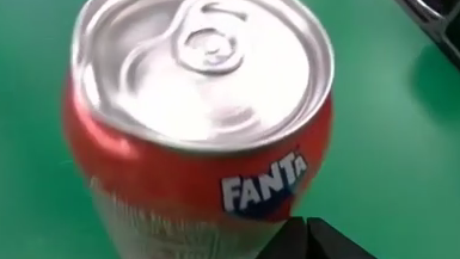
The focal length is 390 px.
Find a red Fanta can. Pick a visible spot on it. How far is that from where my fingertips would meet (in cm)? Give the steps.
Where the fingertips would meet: at (303, 235), depth: about 11.0 cm
Red Fanta can: at (196, 108), depth: about 8.2 cm
Ahead = object depth - fingertip depth = 8.2 - 11.0 = -2.8 cm
Right of the fingertips: about -2.5 cm
Down from the fingertips: about -3.2 cm
Straight-line distance = sqrt(ahead^2 + right^2 + down^2) = sqrt((-2.8)^2 + (-2.5)^2 + (-3.2)^2) = 4.9 cm
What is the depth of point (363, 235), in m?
0.195
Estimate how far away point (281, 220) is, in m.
0.100
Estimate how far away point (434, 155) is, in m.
0.233
